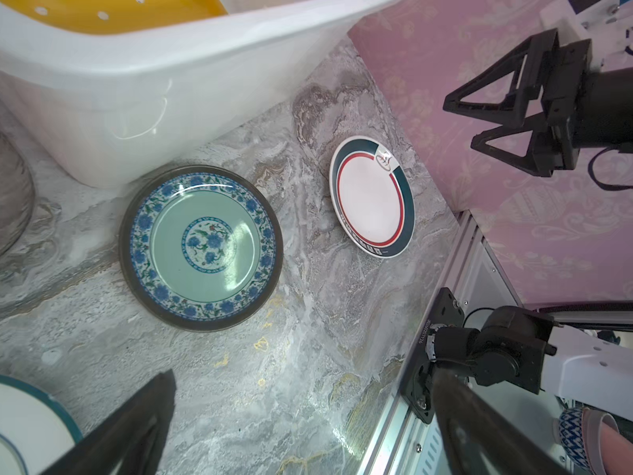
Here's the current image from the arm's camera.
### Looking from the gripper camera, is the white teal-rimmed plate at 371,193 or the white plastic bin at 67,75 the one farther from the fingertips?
white teal-rimmed plate

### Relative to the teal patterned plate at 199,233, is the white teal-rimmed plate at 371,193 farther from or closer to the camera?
farther

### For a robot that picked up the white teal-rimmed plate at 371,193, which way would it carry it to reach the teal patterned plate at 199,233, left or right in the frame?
left

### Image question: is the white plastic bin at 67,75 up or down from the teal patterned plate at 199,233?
up

